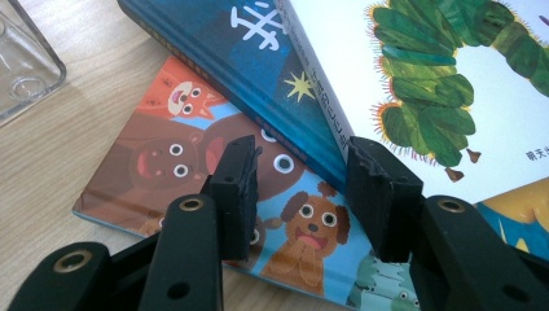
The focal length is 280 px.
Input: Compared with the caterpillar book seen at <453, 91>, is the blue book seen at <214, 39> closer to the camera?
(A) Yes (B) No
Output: (B) No
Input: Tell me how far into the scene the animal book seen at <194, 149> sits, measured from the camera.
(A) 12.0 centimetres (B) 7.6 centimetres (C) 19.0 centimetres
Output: (A) 12.0 centimetres
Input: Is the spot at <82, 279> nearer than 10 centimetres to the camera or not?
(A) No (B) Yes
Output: (B) Yes
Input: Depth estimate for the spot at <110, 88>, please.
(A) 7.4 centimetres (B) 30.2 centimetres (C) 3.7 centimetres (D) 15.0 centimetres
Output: (D) 15.0 centimetres
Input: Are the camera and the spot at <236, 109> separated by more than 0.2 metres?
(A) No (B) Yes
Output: (A) No
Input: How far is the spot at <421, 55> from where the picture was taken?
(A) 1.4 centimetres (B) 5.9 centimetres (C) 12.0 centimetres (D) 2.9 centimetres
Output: (C) 12.0 centimetres
